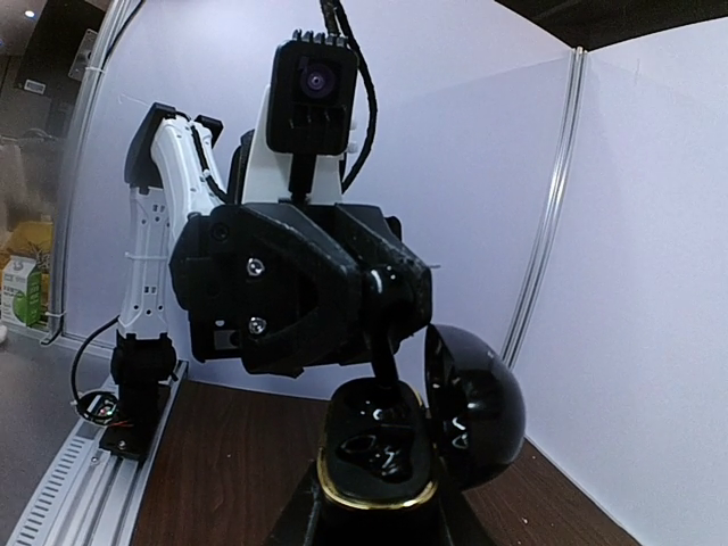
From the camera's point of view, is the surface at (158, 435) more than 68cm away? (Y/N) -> N
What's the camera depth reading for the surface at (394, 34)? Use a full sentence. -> The photo places the surface at (394, 34) at a depth of 66.6cm.
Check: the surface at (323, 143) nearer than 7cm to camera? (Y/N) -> N
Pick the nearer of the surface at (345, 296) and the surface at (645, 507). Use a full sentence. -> Of the two, the surface at (345, 296) and the surface at (645, 507), the one nearest the camera is the surface at (345, 296).
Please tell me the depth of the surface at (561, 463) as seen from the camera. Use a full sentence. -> The camera depth at the surface at (561, 463) is 64.9cm.
